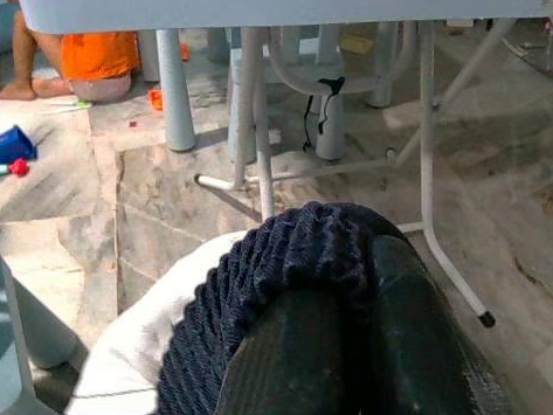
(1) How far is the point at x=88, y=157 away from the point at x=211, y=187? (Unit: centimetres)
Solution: around 39.9 cm
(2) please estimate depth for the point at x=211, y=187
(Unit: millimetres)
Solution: around 1340 mm
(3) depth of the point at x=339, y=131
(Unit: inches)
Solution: around 54.1 in
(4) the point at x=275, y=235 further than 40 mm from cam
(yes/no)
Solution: yes
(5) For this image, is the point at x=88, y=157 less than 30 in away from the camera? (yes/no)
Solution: no
